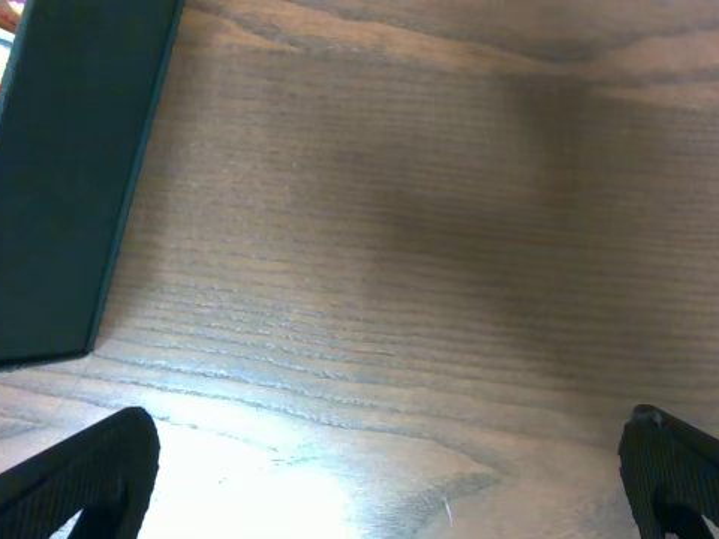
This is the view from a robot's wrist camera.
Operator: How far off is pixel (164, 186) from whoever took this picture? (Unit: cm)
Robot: 22.1 centimeters
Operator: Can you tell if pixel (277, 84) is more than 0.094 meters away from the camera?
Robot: yes
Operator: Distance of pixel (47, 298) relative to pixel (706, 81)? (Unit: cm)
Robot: 30.0 centimeters
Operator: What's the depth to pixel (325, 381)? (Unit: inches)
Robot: 8.4 inches
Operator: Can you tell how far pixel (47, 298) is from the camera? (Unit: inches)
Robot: 6.7 inches
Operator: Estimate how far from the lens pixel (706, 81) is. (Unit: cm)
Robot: 22.7 centimeters
